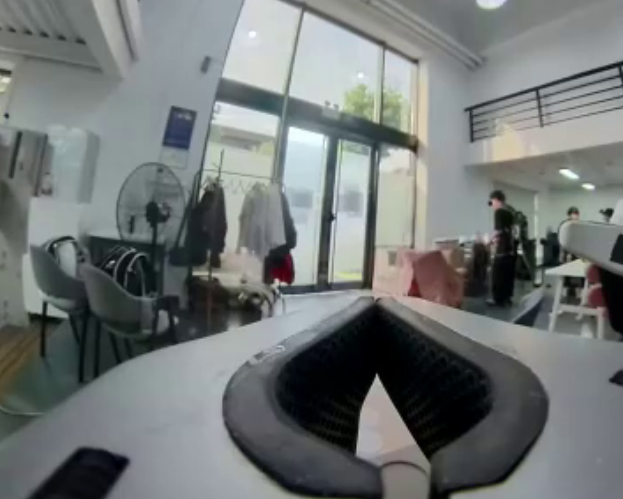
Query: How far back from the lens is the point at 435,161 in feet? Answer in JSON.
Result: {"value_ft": 14.2}
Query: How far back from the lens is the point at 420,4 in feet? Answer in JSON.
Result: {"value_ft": 11.3}
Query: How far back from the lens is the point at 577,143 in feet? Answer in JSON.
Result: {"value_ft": 8.6}
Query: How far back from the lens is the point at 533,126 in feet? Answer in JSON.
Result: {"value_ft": 10.9}
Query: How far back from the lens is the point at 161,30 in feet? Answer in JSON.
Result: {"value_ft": 7.8}
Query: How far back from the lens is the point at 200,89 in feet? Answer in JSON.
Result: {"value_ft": 8.9}
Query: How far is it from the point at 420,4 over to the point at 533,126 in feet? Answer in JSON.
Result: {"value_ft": 10.9}
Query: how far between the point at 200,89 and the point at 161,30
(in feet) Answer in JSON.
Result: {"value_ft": 2.9}
